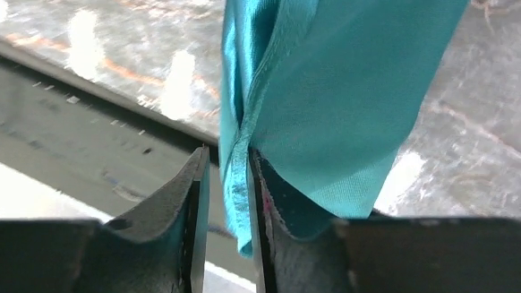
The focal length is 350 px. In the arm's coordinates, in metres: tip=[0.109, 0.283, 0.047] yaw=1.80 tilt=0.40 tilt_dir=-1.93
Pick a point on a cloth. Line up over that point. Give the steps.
Cloth: pixel (346, 3)
Where the gripper would land: (229, 153)
Offset right in the image ≈ 0.035 m
Offset up in the image ≈ 0.061 m
Image right, in the arm's axes = (cos(yaw), sin(yaw)) = (cos(1.80), sin(1.80)) = (-0.227, 0.974)
Image up, in the arm's axes = (-sin(yaw), cos(yaw)) = (-0.974, -0.227)
Move = offset right × image right + offset up × image up = 0.035 × (-0.227, 0.974) + 0.061 × (-0.974, -0.227) = (-0.067, 0.020) m
Target = tip + move = (0.109, 0.283) + (-0.067, 0.020) = (0.042, 0.303) m
Length of the move = √((-0.067)² + 0.020²) = 0.070 m
Lined up already (within 0.02 m)? 0.070 ≥ 0.02, so no
